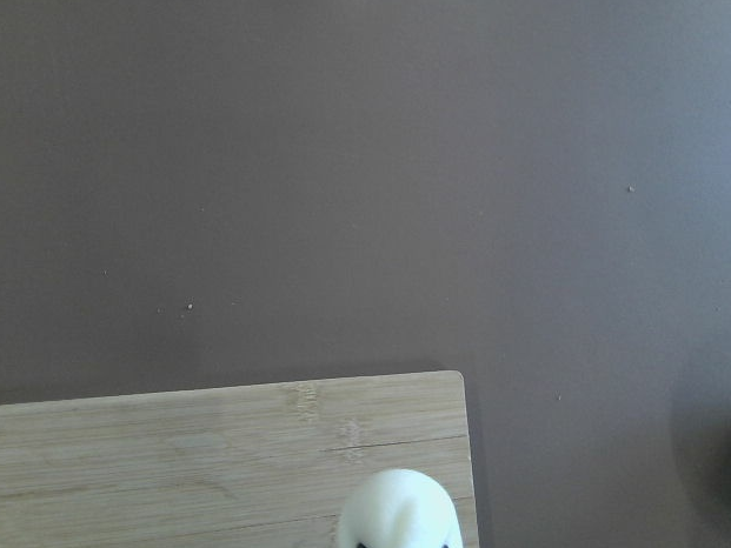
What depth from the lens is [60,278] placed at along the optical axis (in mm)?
272

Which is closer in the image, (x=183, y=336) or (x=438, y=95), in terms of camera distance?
(x=183, y=336)

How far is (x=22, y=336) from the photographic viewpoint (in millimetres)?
264

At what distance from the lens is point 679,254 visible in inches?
14.09

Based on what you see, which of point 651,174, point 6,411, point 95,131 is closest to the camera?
point 6,411

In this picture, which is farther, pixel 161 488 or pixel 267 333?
pixel 267 333

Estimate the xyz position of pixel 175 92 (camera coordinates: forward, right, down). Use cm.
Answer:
(30.1, -10.4, -10.0)

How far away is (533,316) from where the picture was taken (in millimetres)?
328

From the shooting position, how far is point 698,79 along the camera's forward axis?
38.5 centimetres

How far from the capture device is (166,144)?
11.61 inches

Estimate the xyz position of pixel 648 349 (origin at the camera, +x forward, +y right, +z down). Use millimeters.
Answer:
(342, 176, 47)

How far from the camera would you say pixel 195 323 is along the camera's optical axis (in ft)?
0.93

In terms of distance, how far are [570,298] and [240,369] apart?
0.656 feet

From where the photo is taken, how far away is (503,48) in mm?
353

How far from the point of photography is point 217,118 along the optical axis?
30.3cm

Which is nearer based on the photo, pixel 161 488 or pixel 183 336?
pixel 161 488

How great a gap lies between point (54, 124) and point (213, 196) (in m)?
0.09

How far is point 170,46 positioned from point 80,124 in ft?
0.21

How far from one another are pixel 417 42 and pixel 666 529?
33.1cm

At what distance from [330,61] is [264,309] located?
151mm

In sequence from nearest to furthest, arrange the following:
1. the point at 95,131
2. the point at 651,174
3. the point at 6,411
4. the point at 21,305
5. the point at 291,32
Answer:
1. the point at 6,411
2. the point at 21,305
3. the point at 95,131
4. the point at 291,32
5. the point at 651,174

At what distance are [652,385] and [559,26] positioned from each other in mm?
240

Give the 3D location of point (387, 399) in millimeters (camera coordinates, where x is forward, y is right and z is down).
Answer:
(283, 12, 65)
